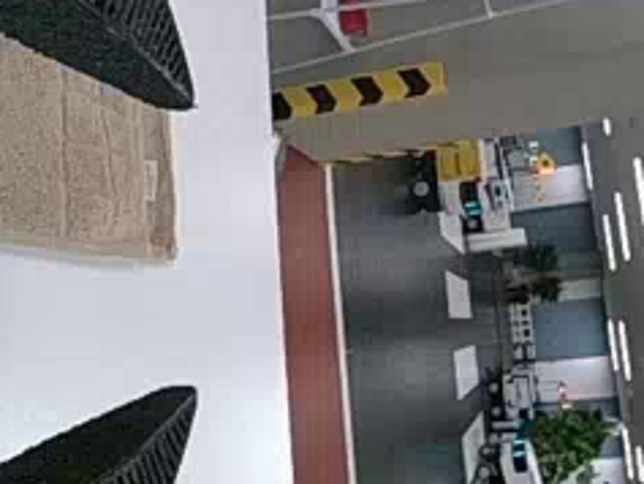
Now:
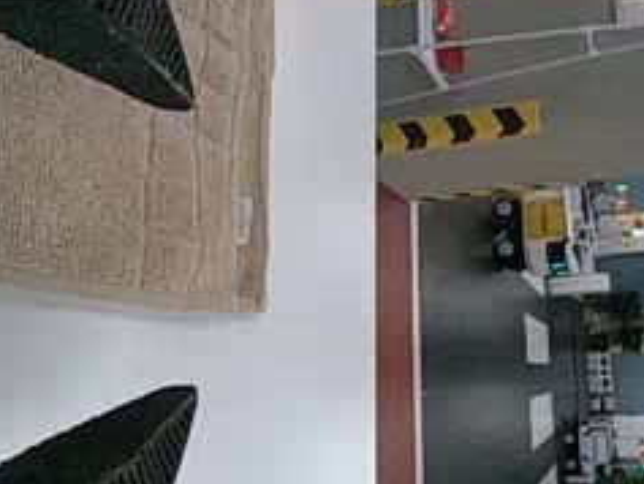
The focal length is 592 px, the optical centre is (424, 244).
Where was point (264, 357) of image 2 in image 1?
[179, 297]
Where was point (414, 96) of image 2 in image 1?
[318, 60]
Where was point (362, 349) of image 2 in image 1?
[269, 292]
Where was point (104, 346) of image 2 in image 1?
[40, 285]
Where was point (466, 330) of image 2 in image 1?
[387, 289]
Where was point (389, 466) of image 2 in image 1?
[318, 423]
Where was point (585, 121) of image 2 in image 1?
[486, 80]
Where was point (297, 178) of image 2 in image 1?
[198, 142]
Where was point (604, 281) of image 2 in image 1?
[520, 235]
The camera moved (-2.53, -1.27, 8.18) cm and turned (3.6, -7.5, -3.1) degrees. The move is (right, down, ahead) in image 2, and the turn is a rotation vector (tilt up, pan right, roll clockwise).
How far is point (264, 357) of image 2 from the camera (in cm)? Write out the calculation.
Match in image 1: (179, 297)
Lens distortion: small
With the camera's turn undone = (179, 297) rotated by (-3.6, 7.5, 3.1) degrees = (261, 321)
Disparity in y = 321 - 357 = -36 px
Pixels from centre = 321 - 244 = 77 px
Depth = (focal length · move down - pixels from centre · move ahead) / disparity = (592 · (-1.27) - 77 · 8.18) / (-36) = (-751.84 - 629.86) / (-36) = -1381.7 / (-36) = 38.4 cm
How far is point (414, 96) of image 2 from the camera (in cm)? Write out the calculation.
Match in image 1: (318, 60)
Lens distortion: small
With the camera's turn undone = (318, 60) rotated by (-3.6, 7.5, 3.1) degrees = (406, 99)
Disparity in x = 406 - 414 = -8 px, too small to triangulate
Depth ≈ 228.1 cm
